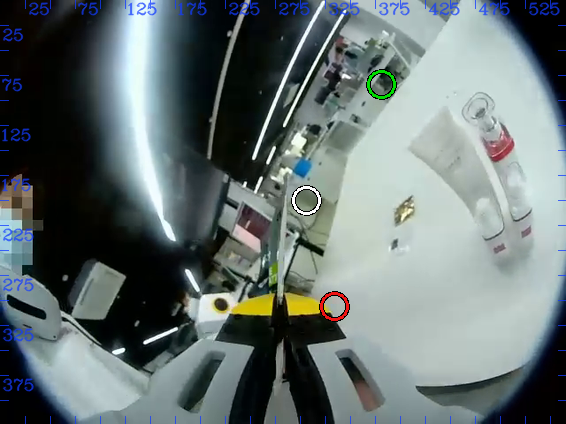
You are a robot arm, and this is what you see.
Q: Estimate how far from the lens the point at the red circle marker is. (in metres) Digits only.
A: 0.43
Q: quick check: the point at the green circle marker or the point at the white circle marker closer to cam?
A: point at the green circle marker
